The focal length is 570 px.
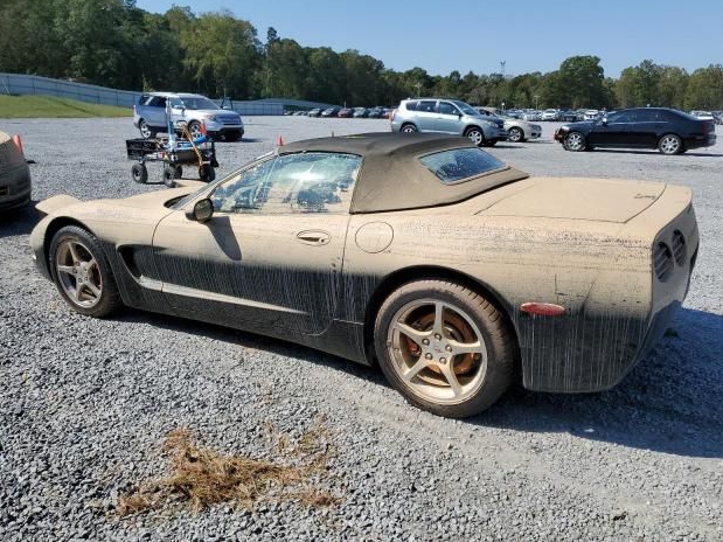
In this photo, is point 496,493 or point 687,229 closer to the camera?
point 496,493

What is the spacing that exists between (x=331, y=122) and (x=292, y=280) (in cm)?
4592

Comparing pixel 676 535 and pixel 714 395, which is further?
pixel 714 395

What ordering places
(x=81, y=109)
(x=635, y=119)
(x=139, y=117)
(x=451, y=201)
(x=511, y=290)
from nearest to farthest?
(x=511, y=290) → (x=451, y=201) → (x=635, y=119) → (x=139, y=117) → (x=81, y=109)

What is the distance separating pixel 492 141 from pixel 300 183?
17.1 metres

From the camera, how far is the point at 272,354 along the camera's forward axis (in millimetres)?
3641

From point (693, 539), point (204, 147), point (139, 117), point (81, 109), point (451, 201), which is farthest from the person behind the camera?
point (81, 109)

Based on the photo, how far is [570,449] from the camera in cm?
262

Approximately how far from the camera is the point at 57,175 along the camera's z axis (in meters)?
11.1

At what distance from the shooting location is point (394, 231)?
2884 mm

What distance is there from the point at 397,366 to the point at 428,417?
0.30 meters

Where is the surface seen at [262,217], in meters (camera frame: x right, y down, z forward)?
(-0.59, -0.32, 3.37)

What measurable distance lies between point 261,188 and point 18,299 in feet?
8.47

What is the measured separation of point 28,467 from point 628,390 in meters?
2.98

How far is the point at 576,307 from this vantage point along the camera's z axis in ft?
7.94

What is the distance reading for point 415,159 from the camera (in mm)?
3301

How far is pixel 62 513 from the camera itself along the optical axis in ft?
7.40

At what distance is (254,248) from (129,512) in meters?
1.54

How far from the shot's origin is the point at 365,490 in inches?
93.2

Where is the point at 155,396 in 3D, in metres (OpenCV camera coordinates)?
(-1.13, 0.69, 3.14)

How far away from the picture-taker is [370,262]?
290 centimetres

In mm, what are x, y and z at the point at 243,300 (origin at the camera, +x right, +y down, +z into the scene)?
(-709, 179, 3421)

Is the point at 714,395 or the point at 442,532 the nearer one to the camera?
the point at 442,532
